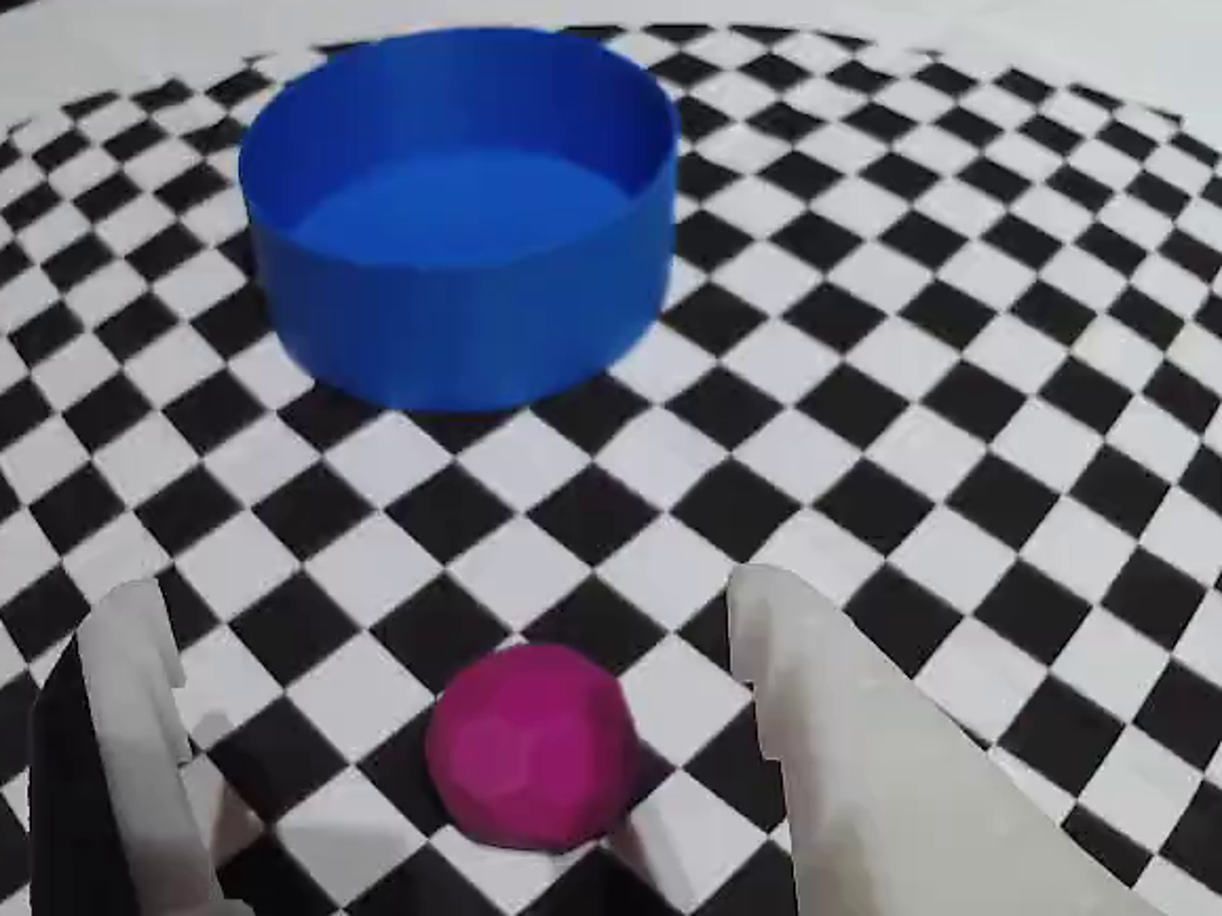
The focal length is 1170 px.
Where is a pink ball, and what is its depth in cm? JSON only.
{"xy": [530, 746], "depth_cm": 16.0}
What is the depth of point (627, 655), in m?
0.20
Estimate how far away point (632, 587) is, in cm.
21.4
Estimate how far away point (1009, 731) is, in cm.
19.2
